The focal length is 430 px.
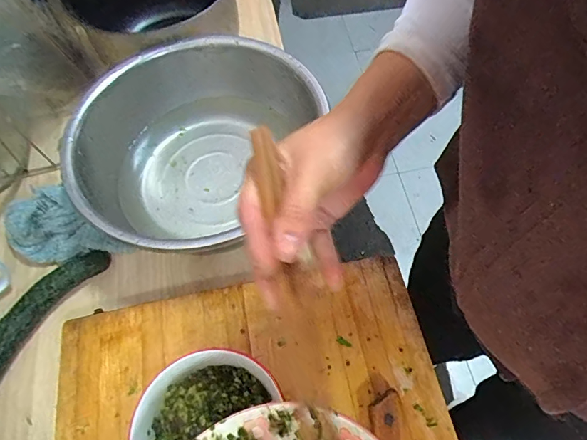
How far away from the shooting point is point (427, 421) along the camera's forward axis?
1.273 ft

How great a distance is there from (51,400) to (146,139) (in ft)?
1.04

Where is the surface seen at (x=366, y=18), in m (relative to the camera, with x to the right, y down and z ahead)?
(0.295, -0.813, 1.735)

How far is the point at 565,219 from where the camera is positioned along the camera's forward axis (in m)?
0.15

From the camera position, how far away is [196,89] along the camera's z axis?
0.57 metres

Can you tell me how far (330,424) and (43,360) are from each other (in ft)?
1.11

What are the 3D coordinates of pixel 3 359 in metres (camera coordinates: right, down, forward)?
(-0.299, 0.145, 0.444)

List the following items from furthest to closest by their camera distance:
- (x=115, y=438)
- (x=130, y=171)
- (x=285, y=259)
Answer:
(x=130, y=171) → (x=115, y=438) → (x=285, y=259)

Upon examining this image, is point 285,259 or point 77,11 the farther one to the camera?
point 77,11

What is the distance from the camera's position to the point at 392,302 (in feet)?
1.46

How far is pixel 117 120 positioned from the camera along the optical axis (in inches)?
21.25

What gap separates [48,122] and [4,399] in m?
0.36

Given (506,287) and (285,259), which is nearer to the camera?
(506,287)

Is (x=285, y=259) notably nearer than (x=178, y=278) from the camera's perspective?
Yes

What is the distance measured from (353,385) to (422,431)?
0.230ft

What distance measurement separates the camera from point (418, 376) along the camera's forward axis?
408 millimetres

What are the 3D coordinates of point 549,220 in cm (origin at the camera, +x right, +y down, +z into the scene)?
(9.3, 0.0, 15.6)

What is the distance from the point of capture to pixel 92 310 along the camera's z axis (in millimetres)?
481

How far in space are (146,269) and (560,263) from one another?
43.7cm

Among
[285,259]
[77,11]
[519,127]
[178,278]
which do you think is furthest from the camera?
[77,11]

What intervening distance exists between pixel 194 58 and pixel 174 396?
0.39 m

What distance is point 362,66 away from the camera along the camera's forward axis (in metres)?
1.71

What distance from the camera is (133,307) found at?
0.46 metres
